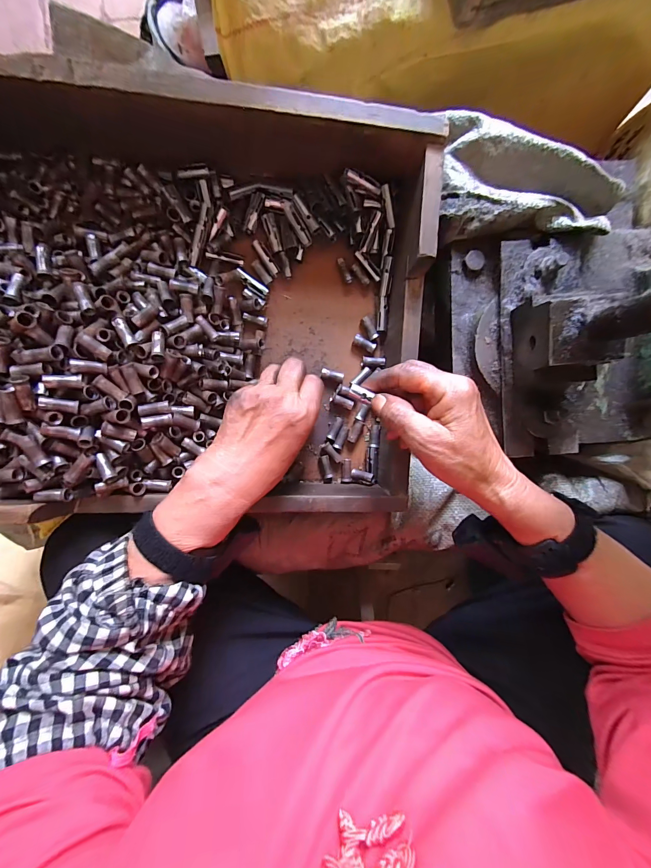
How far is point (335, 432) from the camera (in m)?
0.366
